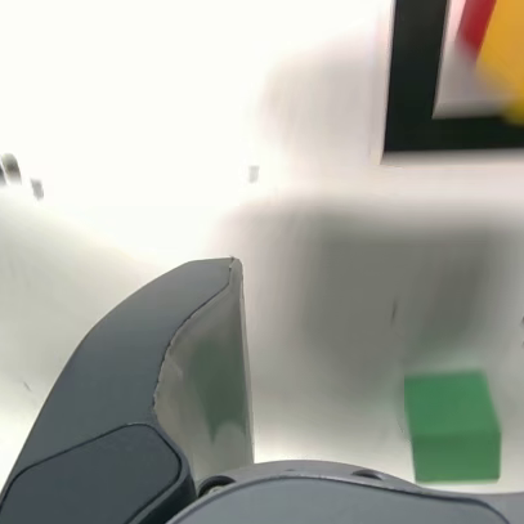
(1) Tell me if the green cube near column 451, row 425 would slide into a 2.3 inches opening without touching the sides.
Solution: yes
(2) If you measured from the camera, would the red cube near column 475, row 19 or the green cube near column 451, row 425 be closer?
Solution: the red cube
